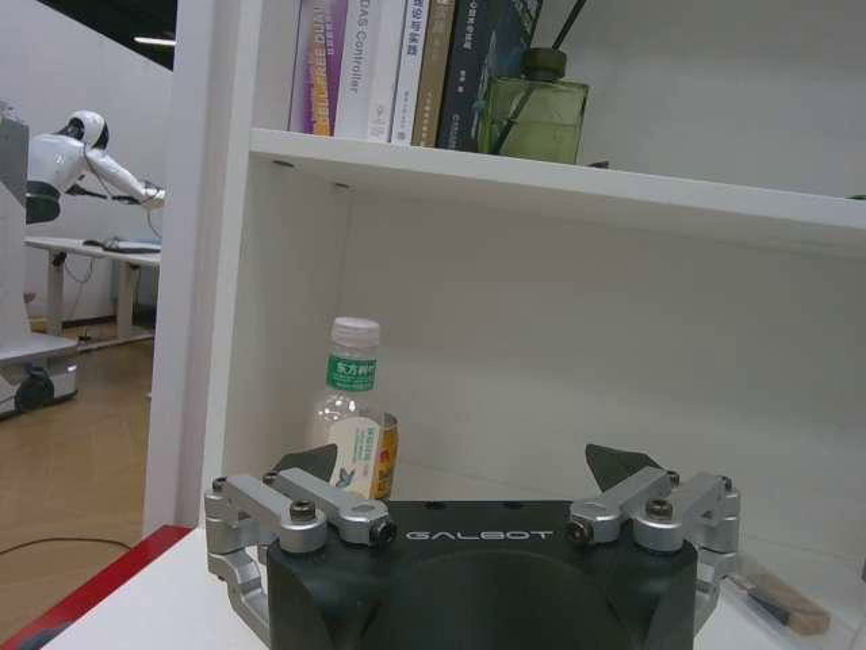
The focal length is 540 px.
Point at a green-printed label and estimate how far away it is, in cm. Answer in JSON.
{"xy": [353, 375], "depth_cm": 44.5}
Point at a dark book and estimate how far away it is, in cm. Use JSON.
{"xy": [494, 30], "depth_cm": 45.7}
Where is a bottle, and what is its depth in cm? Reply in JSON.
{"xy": [533, 114], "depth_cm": 48.0}
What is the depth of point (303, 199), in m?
0.52
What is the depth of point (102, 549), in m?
1.58
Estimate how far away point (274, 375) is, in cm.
52.6
